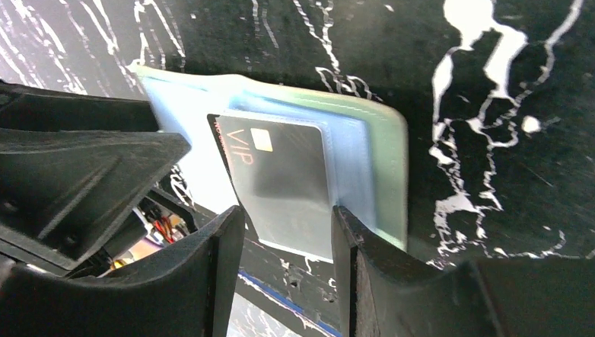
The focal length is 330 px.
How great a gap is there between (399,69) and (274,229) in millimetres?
108

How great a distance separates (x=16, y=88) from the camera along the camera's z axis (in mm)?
170

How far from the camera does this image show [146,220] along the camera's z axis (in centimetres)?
36.0

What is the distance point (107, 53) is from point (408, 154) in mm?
204

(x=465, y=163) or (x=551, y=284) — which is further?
(x=465, y=163)

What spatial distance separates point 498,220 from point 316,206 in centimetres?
7.3

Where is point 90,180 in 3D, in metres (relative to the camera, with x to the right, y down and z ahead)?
(-0.097, 0.006, 0.155)

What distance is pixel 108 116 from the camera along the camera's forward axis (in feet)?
0.628

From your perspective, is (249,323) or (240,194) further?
(249,323)

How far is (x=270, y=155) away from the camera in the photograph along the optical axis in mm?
144

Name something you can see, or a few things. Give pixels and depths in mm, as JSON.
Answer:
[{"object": "dark credit card", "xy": [283, 178], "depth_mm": 149}]

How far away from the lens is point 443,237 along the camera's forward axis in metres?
0.132

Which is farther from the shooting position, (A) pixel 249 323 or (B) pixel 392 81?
(A) pixel 249 323

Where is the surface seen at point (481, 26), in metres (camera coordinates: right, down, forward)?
(0.047, -0.036, 0.083)

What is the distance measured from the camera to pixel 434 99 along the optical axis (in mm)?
102

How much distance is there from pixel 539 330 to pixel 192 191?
0.215m

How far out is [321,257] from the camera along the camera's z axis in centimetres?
17.9

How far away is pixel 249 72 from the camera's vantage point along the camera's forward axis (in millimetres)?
145
